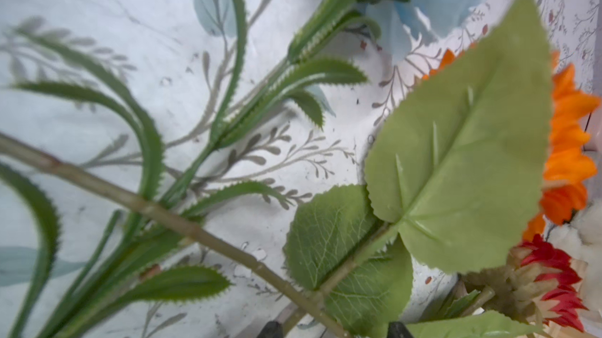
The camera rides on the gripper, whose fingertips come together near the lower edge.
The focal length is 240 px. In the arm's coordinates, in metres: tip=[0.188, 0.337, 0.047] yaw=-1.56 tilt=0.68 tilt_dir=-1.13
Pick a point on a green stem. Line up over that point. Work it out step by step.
Green stem: pixel (202, 234)
Going straight down, the gripper lands at: (303, 303)
Error right in the picture ~ -0.040 m
Error up in the picture ~ 0.037 m
Picture right, in the arm's axes = (cos(yaw), sin(yaw)) = (cos(-1.56), sin(-1.56)) = (0.011, -1.000)
Picture up, in the arm's axes = (-sin(yaw), cos(yaw)) = (1.000, 0.011)
Move = error right * picture right + error up * picture up = -0.040 * (0.011, -1.000) + 0.037 * (1.000, 0.011) = (0.037, 0.040) m
Target = tip + move = (0.188, 0.337) + (0.037, 0.040) = (0.225, 0.377) m
Distance to move = sqrt(0.037**2 + 0.040**2) = 0.054 m
Lined up before the move (within 0.02 m)? 0.054 >= 0.02, so no
